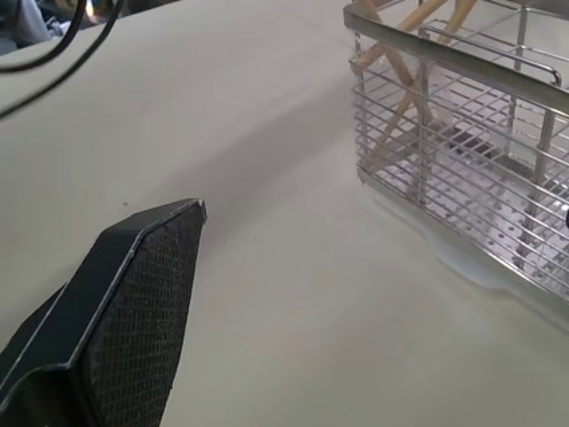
1. Now find how far the spot at (268, 98) is from the spot at (339, 250). Report lengths in metres. Number only.
0.209
2. The spot at (429, 119) is how far from the spot at (366, 233)? Report lengths in metres. Number only.
0.095
3. How far does the spot at (133, 406) sit from the spot at (85, 301)? Report lengths in metres. Number only.
0.015
